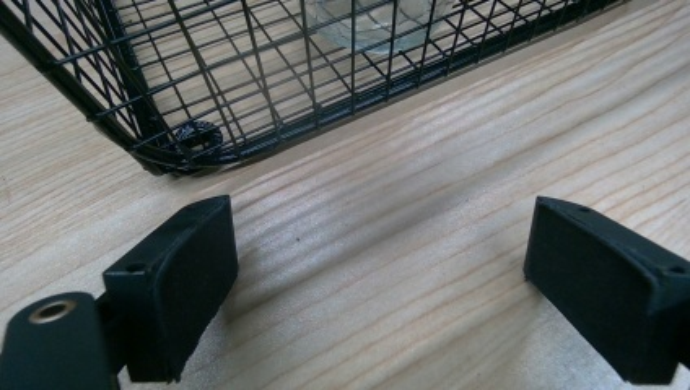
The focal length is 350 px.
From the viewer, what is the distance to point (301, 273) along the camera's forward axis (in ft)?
0.329

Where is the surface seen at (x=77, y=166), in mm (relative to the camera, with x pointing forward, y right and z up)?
(117, -89, 10)

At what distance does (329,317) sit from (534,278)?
0.056 metres

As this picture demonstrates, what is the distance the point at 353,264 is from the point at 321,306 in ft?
0.049

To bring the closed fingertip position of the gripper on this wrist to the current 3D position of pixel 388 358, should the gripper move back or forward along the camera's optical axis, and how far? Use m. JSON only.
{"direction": "back", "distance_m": 0.023}

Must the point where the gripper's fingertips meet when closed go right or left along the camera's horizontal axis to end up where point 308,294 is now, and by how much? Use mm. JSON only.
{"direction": "left", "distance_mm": 20}

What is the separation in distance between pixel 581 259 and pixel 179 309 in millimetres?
77

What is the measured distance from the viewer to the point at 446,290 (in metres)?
0.098

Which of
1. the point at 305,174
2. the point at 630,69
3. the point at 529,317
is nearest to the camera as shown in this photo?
the point at 529,317

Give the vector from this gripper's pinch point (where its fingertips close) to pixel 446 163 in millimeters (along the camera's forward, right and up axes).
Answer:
(4, 24, 18)

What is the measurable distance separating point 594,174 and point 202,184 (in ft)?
0.420

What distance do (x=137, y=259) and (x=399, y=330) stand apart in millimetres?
65

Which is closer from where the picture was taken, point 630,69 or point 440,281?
point 440,281

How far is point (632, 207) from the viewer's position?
110 mm

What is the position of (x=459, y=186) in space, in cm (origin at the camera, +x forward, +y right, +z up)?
(11.3, 3.7, 0.3)

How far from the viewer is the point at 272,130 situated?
4.61 inches

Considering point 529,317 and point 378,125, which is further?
point 378,125

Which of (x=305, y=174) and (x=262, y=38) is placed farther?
(x=262, y=38)

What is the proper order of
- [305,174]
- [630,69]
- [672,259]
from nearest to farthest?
[672,259] < [305,174] < [630,69]

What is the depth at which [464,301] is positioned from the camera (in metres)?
0.097

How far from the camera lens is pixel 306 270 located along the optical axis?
0.101 m

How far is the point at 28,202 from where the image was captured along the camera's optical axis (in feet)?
0.363

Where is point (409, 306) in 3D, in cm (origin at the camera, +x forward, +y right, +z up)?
(9.6, 1.7, -3.0)

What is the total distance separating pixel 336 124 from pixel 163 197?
61 millimetres

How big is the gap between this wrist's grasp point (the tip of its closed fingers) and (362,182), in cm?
1.2

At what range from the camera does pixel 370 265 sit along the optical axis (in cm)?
10.1

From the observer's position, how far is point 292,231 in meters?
0.106
